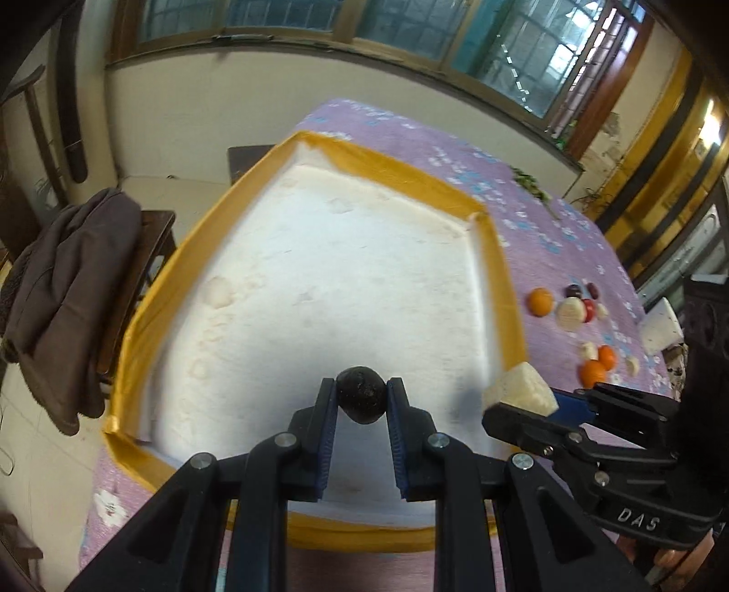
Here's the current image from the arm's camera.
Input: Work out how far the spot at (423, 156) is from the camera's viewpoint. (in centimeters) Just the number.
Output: 40.6
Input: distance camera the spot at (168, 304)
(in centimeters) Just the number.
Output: 12.7
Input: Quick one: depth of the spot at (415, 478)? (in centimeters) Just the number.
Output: 6.8
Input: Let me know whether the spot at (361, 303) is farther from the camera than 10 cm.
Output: yes
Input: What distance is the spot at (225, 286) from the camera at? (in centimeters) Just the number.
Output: 17.0
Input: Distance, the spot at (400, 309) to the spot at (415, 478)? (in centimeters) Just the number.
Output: 15.0
